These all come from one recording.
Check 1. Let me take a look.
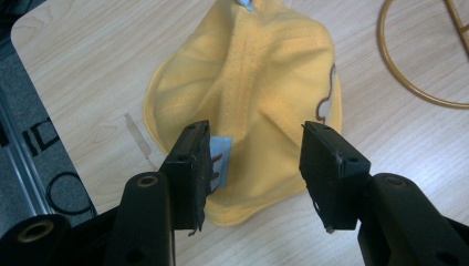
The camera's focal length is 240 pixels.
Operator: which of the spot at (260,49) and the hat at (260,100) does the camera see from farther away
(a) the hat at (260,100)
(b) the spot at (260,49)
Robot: a
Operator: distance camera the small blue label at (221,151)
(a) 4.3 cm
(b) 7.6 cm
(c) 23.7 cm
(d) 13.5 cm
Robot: d
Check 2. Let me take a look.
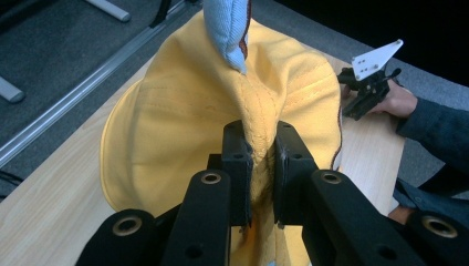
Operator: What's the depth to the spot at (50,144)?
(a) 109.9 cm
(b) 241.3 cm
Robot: a
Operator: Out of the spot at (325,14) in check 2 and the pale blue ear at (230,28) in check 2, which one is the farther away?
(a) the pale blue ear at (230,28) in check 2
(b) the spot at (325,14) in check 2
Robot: b
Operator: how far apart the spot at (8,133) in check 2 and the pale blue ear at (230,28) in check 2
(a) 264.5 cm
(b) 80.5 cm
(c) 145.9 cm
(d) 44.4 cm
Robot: c
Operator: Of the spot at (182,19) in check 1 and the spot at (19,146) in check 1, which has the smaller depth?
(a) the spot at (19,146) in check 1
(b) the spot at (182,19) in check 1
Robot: b
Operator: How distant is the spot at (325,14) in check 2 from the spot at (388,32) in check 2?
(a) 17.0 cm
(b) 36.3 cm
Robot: b
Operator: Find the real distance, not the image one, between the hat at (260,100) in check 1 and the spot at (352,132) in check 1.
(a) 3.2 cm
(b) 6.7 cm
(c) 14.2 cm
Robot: c
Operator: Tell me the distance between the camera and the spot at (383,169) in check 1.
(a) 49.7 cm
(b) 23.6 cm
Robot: b
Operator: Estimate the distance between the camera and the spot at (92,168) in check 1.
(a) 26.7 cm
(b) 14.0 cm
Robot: a
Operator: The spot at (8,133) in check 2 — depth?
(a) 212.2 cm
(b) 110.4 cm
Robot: b
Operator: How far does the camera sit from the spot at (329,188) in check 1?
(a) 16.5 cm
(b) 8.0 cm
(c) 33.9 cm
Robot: b
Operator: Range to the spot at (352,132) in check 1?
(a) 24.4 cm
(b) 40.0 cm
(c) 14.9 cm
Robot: a
